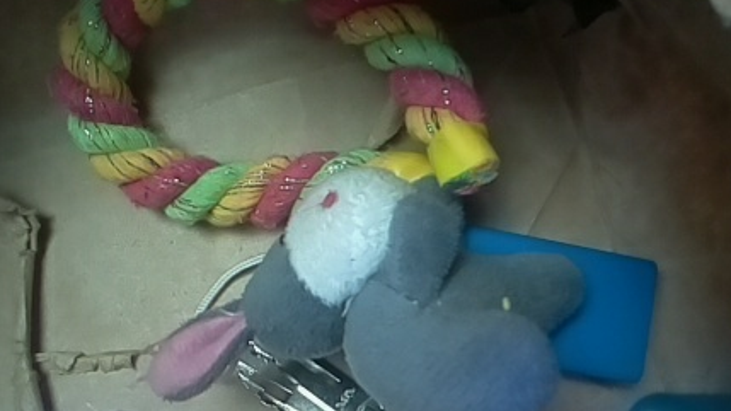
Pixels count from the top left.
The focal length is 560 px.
To push the pink ear away from the grey plush mouse, which side of the pink ear does my hand go on, right or left, from the camera's view?
(A) right
(B) left
Answer: A
Asked which side of the pink ear the grey plush mouse is on, which answer would be the truth, left or right?
(A) left
(B) right
Answer: B
